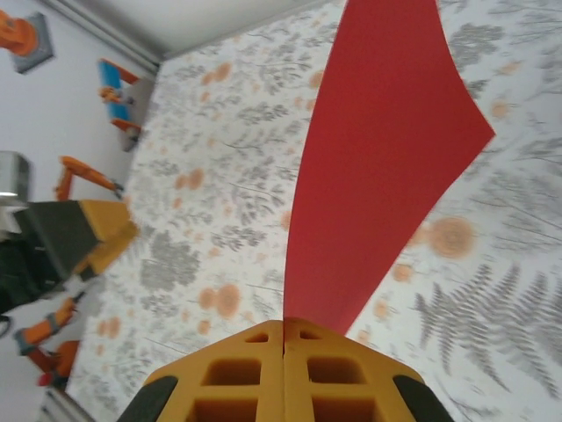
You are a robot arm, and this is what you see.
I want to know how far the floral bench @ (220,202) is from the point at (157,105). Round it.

Estimated: 34 cm.

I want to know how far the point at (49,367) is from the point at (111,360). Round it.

Estimated: 21 cm.

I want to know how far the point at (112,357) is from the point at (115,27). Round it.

Estimated: 68 cm.

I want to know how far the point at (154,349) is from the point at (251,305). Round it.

Estimated: 21 cm.

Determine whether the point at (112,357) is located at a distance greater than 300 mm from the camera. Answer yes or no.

yes

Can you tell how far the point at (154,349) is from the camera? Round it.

Estimated at 54 cm.

